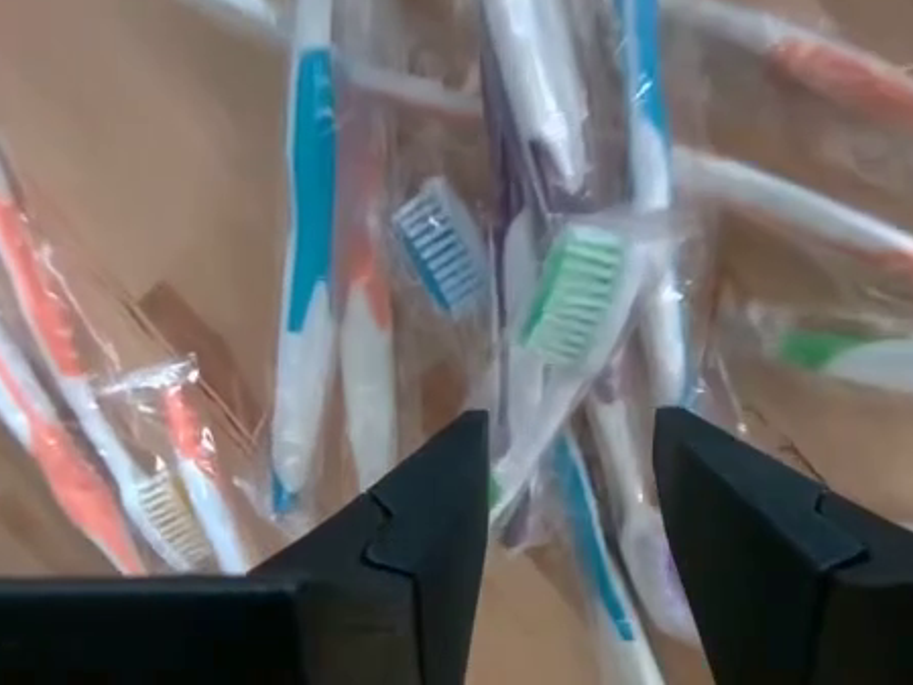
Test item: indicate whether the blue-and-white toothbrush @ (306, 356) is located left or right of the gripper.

left

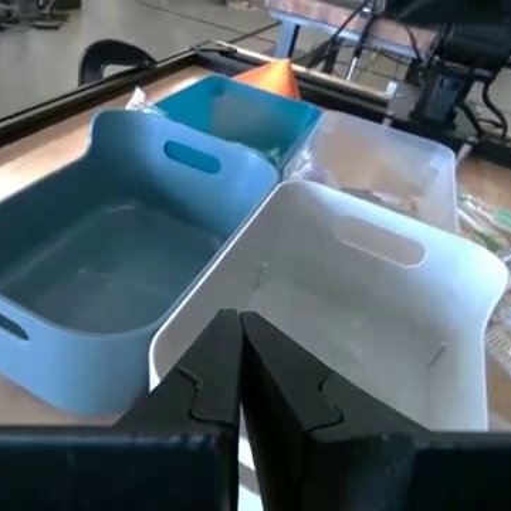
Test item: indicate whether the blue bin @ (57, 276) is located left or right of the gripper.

left

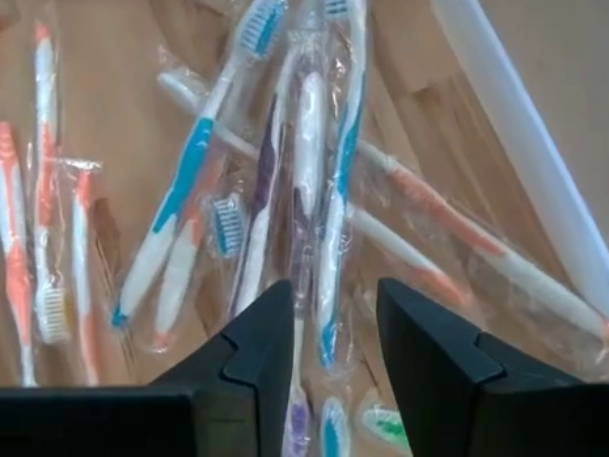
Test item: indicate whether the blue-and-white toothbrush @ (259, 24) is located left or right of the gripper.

left

